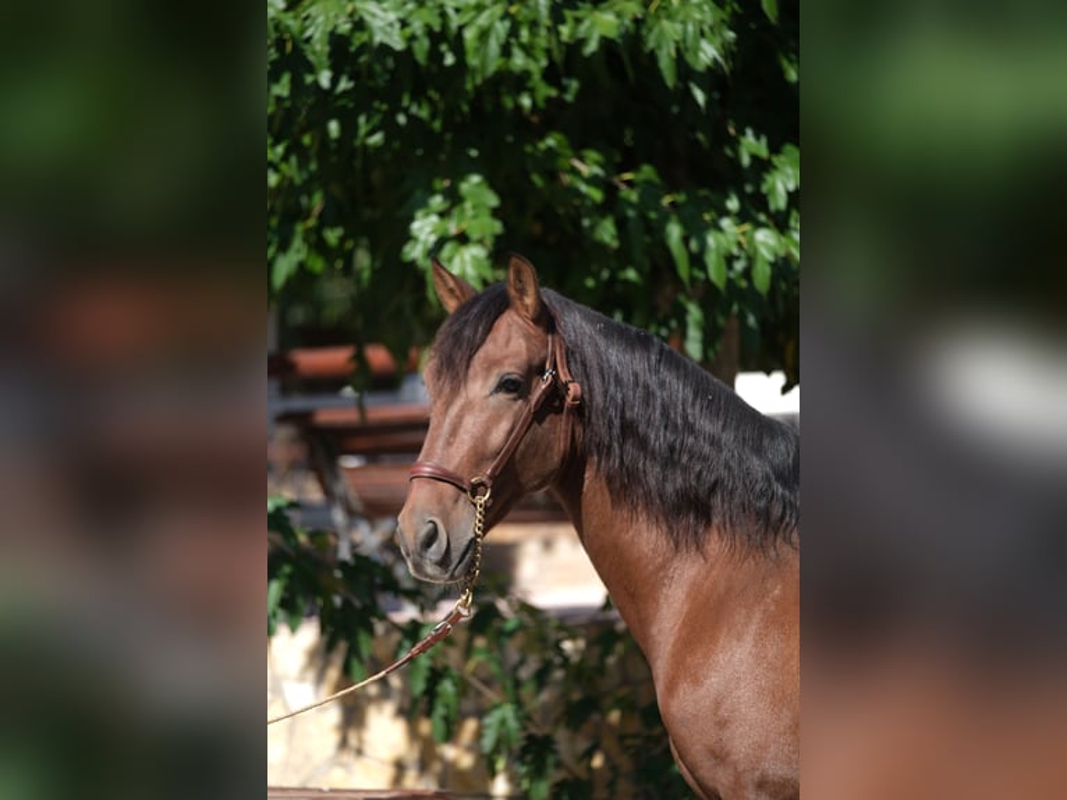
Tell me the distance from the viewpoint to the lead rope at column 438, row 629.
[A] 0.92 m [B] 1.78 m [C] 3.42 m [D] 6.59 m
=> [C]
